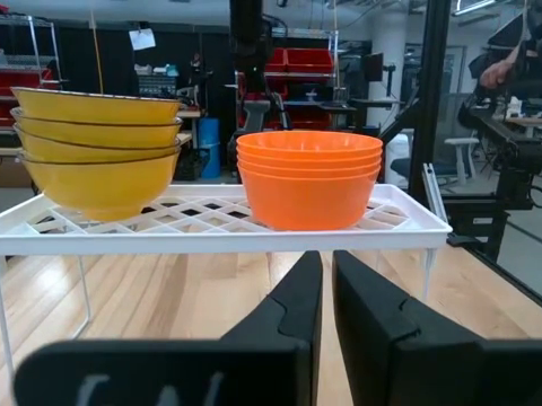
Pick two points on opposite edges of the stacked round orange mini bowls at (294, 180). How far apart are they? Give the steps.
True size ≈ 10.2 cm
Opposite edges: (242, 180), (375, 180)
Apparent size = 375 − 242 = 133 px
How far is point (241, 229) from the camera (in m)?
0.286
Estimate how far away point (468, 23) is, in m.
4.038
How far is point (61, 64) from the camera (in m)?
4.178
